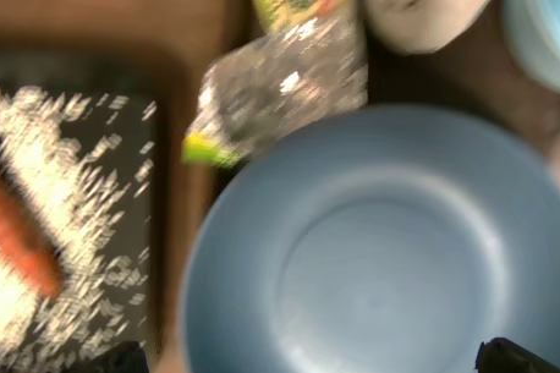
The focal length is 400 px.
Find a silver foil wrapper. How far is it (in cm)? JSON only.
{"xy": [290, 80], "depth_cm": 20.9}
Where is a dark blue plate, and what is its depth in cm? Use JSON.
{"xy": [394, 248], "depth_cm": 22.9}
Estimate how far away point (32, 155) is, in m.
0.22
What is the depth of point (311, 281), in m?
0.23
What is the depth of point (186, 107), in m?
0.23
